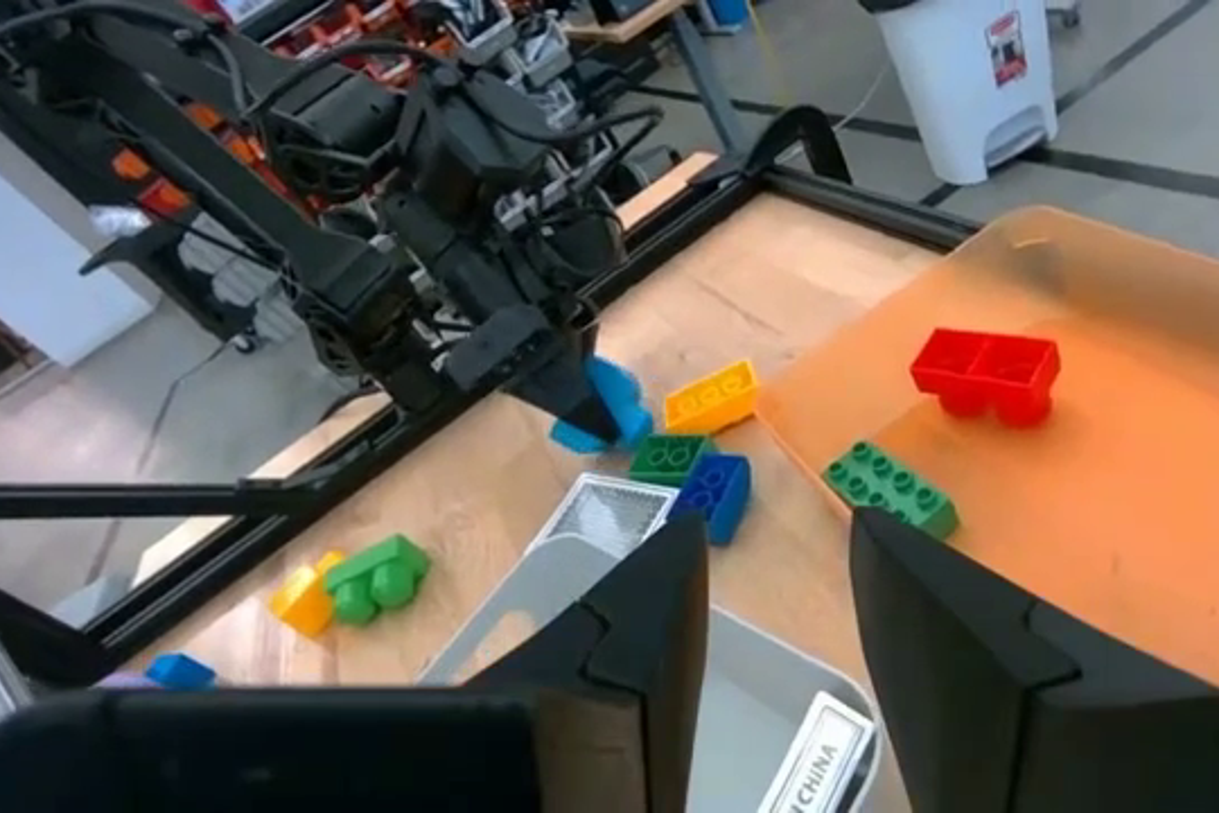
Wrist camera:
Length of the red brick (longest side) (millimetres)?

67 mm

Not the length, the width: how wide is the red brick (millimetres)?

42 mm

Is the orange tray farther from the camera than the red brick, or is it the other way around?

The red brick

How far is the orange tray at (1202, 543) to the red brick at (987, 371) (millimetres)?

117 mm

